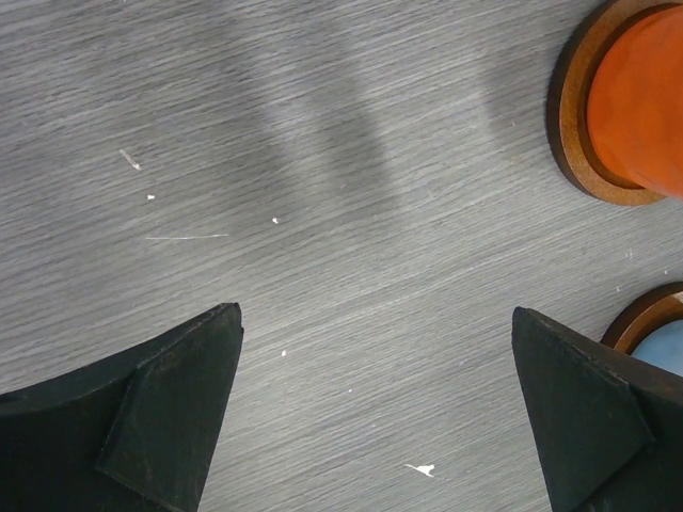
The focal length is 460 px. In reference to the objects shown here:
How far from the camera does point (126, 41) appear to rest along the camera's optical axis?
0.196 metres

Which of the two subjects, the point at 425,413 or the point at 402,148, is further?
the point at 425,413

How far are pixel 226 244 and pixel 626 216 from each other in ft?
0.734

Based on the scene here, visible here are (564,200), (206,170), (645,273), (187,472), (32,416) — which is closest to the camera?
(32,416)

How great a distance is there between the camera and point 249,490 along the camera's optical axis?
0.277m

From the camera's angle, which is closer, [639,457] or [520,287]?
[639,457]

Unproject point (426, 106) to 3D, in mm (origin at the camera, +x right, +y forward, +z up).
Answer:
(41, 220, 72)

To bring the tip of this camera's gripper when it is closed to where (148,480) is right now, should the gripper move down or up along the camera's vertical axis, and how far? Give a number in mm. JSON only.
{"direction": "down", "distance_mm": 26}

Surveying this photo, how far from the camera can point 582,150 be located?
0.224m

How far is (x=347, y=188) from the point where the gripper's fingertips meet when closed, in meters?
0.094

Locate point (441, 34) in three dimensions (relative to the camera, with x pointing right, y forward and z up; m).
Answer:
(0.046, 0.210, 0.103)

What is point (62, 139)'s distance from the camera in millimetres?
204

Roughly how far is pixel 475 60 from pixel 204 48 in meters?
0.123

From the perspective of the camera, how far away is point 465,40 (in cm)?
21.2

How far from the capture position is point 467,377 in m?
0.275

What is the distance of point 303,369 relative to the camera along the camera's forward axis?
0.256 metres

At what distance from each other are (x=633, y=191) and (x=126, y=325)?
0.891ft

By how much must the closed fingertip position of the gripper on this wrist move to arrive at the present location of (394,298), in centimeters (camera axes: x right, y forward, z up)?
(1.8, 10.1, -0.4)

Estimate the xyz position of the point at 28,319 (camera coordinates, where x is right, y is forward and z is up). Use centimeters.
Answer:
(-14.5, 22.7, -3.0)

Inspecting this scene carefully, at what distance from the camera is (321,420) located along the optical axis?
26.9 centimetres

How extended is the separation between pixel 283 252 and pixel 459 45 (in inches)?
5.13

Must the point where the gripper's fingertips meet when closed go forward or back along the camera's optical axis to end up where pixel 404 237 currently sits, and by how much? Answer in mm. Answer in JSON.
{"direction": "forward", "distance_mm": 91}

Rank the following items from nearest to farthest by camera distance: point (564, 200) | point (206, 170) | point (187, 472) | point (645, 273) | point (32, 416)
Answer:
point (32, 416), point (187, 472), point (206, 170), point (564, 200), point (645, 273)

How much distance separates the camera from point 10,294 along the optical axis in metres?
0.222

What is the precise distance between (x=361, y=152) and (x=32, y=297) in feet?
0.545

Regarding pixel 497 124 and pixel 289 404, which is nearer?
pixel 497 124

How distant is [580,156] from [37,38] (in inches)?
9.66
